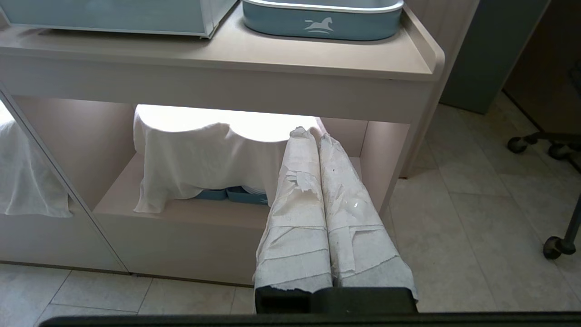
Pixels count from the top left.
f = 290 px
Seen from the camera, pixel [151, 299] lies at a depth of 1091 mm.
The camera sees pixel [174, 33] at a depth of 540 mm.
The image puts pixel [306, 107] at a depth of 558 mm.
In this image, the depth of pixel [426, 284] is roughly 1163 mm.
